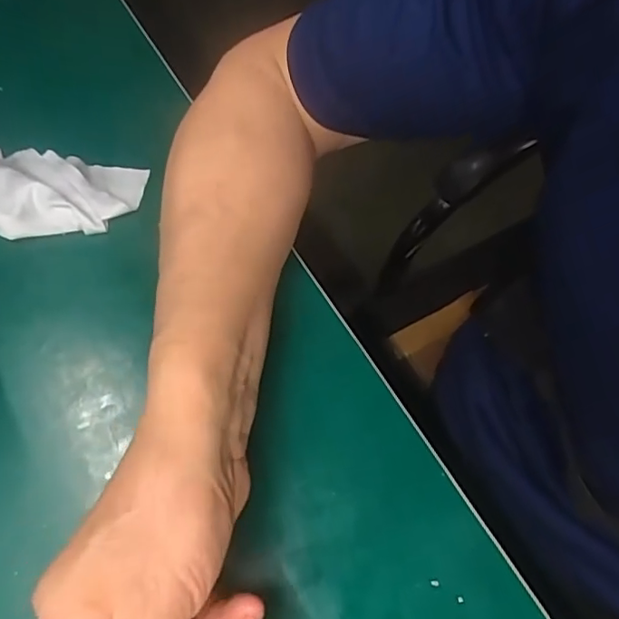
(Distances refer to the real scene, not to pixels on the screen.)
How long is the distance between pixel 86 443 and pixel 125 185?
17.6 centimetres

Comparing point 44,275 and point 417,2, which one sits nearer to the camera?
point 417,2

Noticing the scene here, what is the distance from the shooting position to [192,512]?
0.225m

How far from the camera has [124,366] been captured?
0.332 metres

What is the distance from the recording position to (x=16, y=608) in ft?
0.924

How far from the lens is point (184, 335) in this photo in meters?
0.256

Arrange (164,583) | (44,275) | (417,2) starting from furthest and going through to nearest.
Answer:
1. (44,275)
2. (417,2)
3. (164,583)

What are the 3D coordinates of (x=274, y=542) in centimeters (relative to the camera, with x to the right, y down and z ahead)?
(-1.9, 11.9, 29.7)

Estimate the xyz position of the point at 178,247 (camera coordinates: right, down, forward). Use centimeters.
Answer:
(-6.8, -3.2, 28.6)

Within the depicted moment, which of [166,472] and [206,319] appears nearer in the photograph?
[166,472]

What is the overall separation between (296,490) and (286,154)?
7.33 inches

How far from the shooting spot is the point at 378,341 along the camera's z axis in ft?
2.252

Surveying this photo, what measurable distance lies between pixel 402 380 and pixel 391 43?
0.449 metres

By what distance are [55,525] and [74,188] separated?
21.2 cm

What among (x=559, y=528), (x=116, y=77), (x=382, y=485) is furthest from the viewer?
(x=116, y=77)

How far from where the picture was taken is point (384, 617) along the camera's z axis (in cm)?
28.1

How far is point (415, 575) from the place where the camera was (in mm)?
289

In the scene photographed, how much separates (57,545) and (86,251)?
17.6cm

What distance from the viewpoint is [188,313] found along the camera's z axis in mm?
262

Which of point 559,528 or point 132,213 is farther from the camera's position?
point 559,528

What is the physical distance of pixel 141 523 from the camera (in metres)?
0.217

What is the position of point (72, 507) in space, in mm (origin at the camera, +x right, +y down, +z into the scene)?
(-125, 104, 299)

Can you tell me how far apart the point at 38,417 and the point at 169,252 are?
0.419 feet
